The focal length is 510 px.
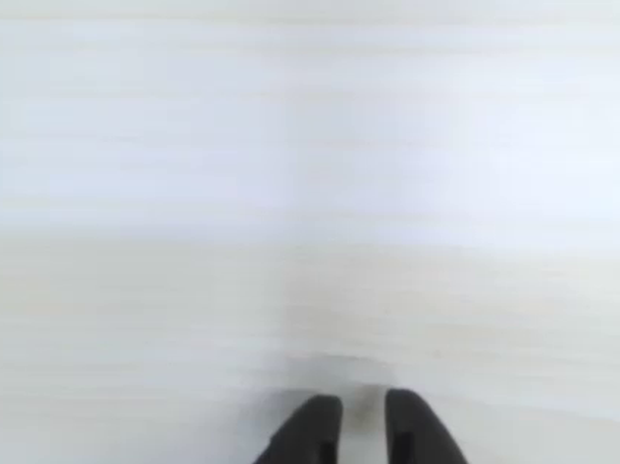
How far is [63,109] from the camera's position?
0.14 m

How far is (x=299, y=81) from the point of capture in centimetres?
13.8

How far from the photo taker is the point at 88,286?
0.14 meters

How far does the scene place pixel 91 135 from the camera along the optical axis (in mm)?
140
